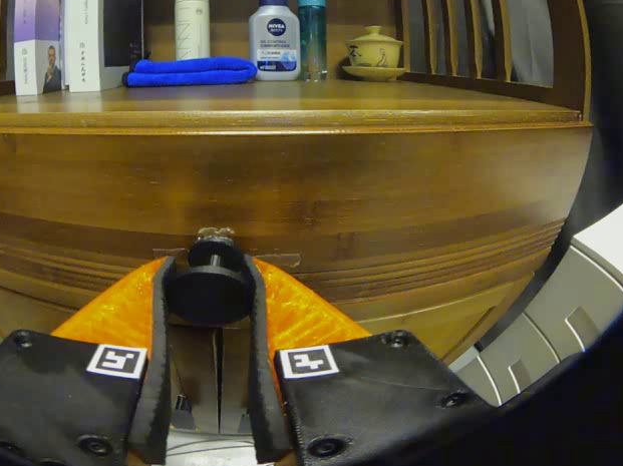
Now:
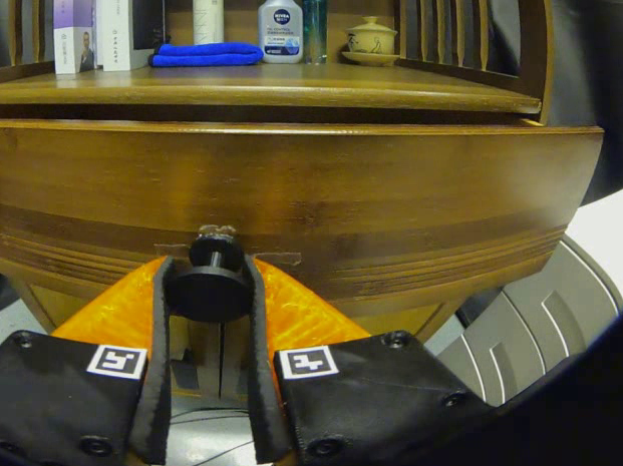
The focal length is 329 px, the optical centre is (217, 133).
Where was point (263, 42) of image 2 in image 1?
[255, 57]
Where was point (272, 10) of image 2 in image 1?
[265, 20]
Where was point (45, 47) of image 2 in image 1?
[6, 65]
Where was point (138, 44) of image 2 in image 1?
[111, 60]
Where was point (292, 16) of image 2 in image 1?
[288, 26]
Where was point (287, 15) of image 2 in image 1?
[282, 25]
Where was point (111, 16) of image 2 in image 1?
[79, 26]
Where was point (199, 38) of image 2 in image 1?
[181, 53]
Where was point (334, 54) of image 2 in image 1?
[334, 70]
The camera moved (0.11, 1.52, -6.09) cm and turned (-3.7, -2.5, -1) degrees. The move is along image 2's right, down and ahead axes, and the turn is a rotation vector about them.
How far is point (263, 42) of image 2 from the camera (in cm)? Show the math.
Same point in image 1: (255, 57)
Lens distortion: too large to triangulate
Depth: about 42.4 cm
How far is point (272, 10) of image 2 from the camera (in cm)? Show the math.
Same point in image 1: (265, 20)
Lens distortion: too large to triangulate
Depth: about 40.5 cm
